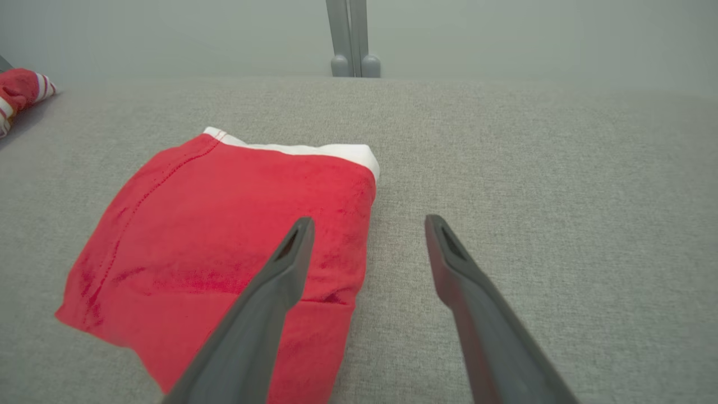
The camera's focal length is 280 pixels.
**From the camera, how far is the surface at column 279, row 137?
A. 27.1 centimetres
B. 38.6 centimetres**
A

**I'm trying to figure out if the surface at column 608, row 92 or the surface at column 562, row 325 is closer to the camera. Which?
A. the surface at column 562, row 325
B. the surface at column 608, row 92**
A

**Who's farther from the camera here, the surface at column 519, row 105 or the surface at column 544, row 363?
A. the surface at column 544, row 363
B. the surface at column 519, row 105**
B

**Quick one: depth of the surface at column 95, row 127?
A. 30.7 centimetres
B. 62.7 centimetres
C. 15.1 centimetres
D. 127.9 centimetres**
A

